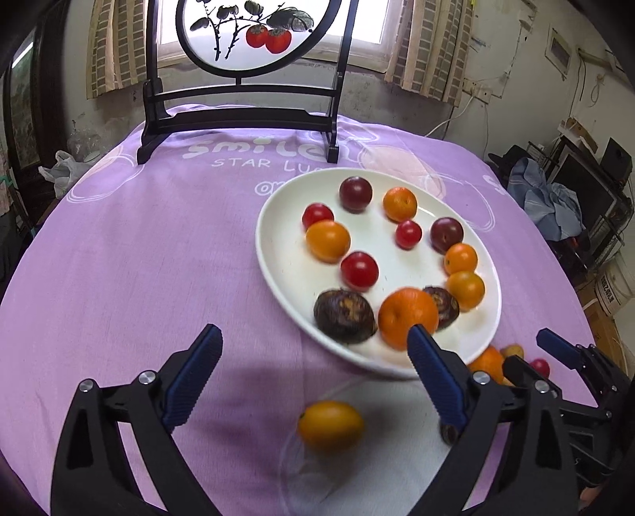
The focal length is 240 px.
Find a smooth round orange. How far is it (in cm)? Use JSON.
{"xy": [408, 307], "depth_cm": 15.4}
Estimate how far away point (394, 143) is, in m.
0.44
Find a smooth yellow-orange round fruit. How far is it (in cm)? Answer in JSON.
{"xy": [329, 427], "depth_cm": 11.6}
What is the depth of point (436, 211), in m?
0.29
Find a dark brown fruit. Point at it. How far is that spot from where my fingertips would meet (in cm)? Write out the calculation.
Where the fingertips would meet: at (313, 325), depth ≈ 13.1 cm
Dark brown fruit: at (342, 314), depth ≈ 15.4 cm
Forward = object depth - fingertip depth = 15.4 - 13.1 = 2.3 cm
Right of the fingertips ≈ 1.9 cm
Down from the fingertips ≈ -0.1 cm
Distance = √(forward² + right² + down²) = √(2.3² + 1.9² + (-0.1)²) = 3.0 cm
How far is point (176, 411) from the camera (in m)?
0.06
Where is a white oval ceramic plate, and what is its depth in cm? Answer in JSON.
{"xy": [296, 278], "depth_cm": 20.4}
